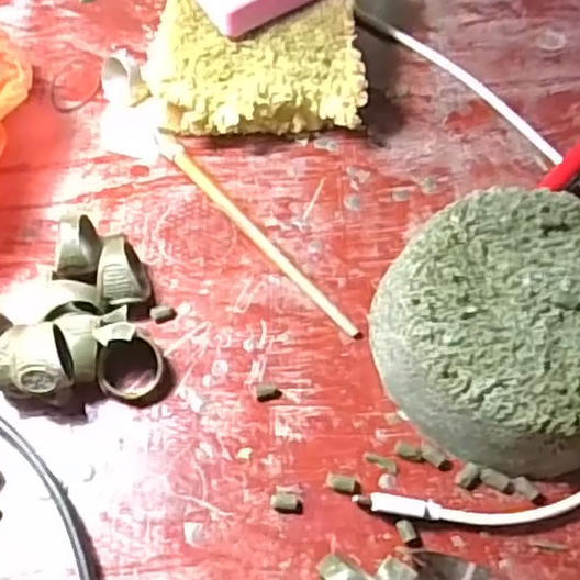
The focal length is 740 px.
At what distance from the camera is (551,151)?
36.7 centimetres

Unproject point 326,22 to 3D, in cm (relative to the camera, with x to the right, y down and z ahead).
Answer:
(1.7, -12.4, 34.6)

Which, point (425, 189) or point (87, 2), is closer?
point (425, 189)

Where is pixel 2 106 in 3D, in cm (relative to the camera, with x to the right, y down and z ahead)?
(-12.0, -7.7, 30.3)

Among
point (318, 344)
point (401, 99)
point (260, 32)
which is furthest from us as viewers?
point (401, 99)

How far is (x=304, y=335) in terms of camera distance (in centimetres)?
31.1

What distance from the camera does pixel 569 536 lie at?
280 mm

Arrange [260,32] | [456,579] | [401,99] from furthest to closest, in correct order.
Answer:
[401,99]
[260,32]
[456,579]

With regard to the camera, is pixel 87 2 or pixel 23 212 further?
pixel 87 2

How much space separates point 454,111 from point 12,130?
22.0cm

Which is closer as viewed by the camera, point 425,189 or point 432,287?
point 432,287

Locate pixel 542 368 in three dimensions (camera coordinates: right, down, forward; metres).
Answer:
(0.089, 0.028, 0.265)

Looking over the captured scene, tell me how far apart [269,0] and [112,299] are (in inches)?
5.90

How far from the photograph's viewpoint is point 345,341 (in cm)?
31.0

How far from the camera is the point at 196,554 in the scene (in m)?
0.26

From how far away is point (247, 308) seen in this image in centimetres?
31.6

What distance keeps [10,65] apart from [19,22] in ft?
0.32

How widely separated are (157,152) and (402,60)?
0.14m

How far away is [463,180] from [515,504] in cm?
15.4

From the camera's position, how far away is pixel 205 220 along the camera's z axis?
33.7 centimetres

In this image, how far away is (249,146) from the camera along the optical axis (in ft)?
1.18

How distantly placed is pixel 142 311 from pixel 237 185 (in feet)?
0.26

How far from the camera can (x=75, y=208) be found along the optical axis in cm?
33.6
